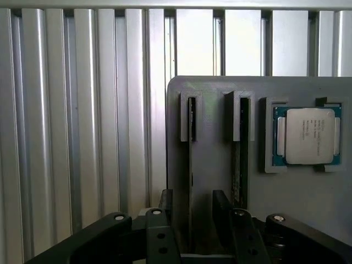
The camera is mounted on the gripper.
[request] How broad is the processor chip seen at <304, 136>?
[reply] 5.1 centimeters
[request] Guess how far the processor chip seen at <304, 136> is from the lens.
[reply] 16.0 centimeters
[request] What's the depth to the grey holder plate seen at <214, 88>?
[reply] 17.0 centimeters
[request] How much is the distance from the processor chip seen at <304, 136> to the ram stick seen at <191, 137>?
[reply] 8.6 centimeters
